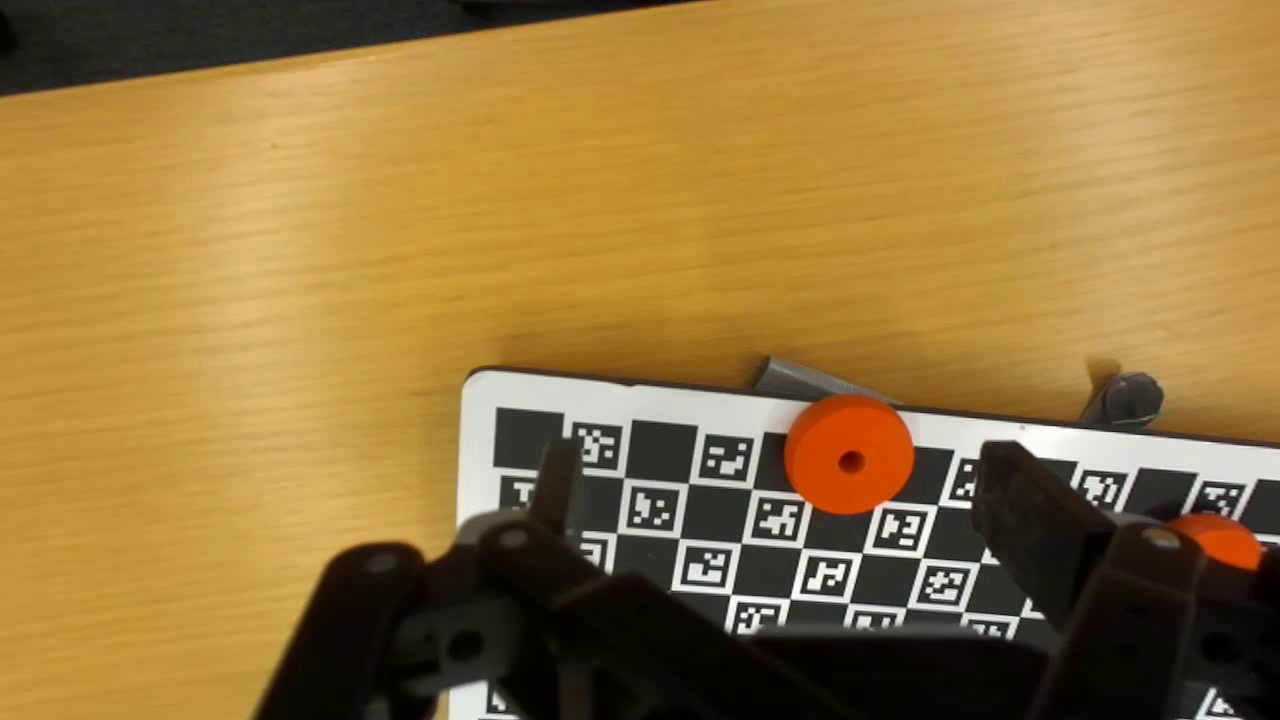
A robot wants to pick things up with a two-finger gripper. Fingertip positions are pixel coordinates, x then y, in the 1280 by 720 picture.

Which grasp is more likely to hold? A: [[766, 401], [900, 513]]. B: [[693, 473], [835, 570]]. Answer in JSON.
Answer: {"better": "A", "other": "misses"}

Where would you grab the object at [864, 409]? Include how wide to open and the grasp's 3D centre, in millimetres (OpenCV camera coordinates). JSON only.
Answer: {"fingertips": [[760, 497], [934, 400]], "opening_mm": 59, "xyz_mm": [62, 26, 223]}

